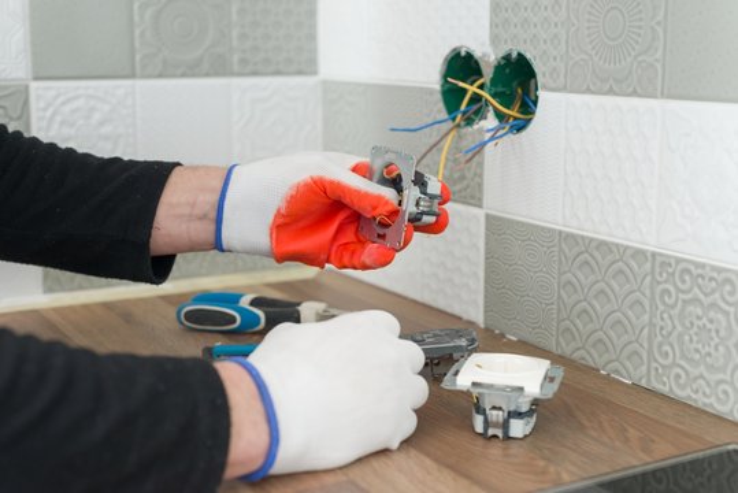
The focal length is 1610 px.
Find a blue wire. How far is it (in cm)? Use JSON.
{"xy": [434, 122], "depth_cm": 141.8}
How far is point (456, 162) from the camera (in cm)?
143.2
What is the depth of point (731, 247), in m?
1.170
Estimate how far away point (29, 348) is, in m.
1.015
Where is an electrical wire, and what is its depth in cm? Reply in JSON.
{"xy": [456, 126], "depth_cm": 140.9}
